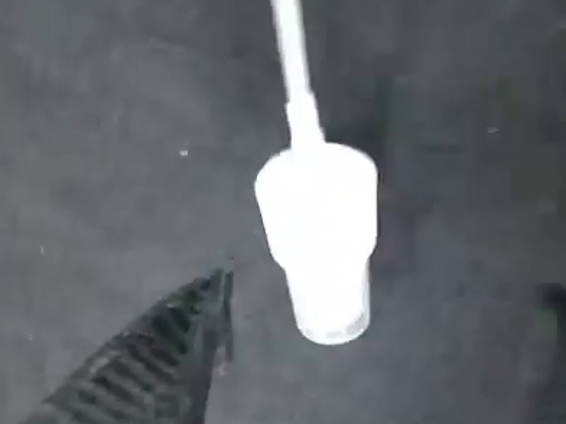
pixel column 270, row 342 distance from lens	16.7 centimeters
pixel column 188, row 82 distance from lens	13.9 centimeters
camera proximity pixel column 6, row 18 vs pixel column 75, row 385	Pixel column 75, row 385
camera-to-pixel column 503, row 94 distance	13.3 centimeters
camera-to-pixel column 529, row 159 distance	13.8 centimeters
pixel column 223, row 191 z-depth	14.9 centimeters
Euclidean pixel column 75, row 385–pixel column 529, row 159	9.9 centimeters
